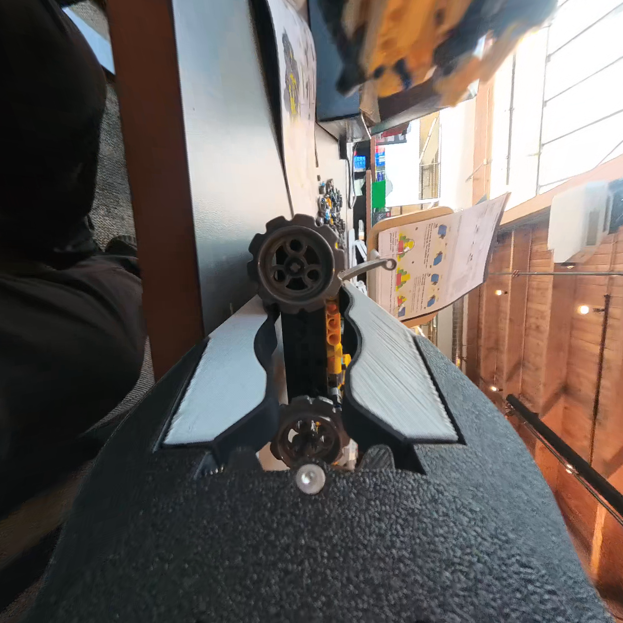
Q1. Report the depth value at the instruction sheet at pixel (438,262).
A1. 69.5 cm.

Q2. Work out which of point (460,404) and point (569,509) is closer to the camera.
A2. Point (460,404).

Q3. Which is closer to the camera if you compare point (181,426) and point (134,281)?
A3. Point (181,426).

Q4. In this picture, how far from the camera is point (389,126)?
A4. 44.7 cm.

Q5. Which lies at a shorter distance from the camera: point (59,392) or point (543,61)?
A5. Point (59,392).

